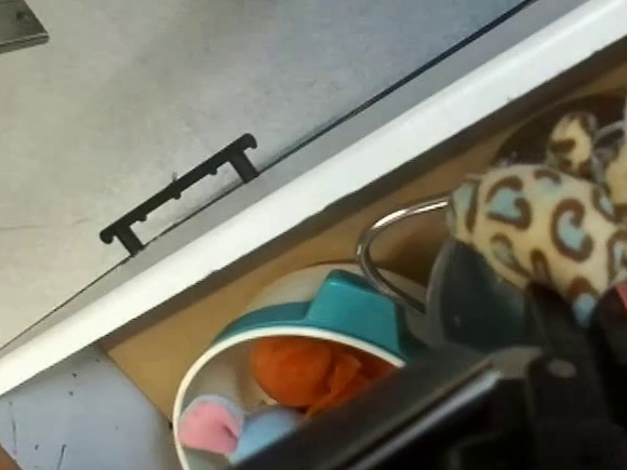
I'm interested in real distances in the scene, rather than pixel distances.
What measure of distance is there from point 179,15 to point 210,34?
0.129 ft

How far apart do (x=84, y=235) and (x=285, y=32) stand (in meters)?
0.421

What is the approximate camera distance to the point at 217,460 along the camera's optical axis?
0.346m

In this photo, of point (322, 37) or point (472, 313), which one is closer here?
point (472, 313)

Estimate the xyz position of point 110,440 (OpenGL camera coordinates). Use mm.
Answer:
(-96, -99, -403)

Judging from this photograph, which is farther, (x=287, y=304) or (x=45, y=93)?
(x=45, y=93)

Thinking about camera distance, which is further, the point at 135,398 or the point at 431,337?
the point at 135,398

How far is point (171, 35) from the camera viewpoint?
940 mm

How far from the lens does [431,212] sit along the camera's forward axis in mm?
290

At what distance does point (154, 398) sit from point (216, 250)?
0.170 meters

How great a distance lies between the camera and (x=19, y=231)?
116.4 centimetres

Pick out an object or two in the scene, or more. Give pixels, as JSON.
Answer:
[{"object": "bent metal wire handle", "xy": [364, 249]}]

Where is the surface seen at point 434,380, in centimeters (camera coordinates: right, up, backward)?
(1.8, -2.2, -12.0)

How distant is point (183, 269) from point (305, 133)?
0.644 m

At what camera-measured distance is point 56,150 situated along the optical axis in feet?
3.535

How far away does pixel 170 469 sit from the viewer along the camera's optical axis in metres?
0.420

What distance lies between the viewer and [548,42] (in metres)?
0.205

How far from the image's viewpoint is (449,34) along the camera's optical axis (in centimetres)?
80.8
